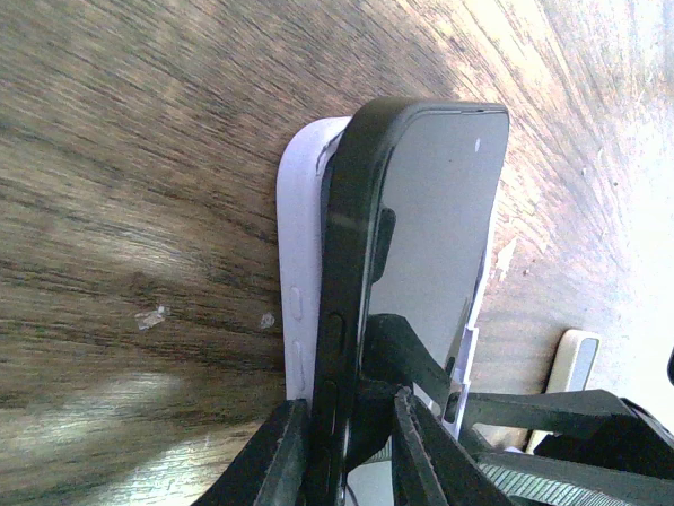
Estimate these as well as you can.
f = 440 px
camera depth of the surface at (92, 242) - 67 mm
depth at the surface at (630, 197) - 327 mm
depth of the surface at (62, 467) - 72 mm
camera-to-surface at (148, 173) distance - 71 mm
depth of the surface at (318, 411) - 85 mm
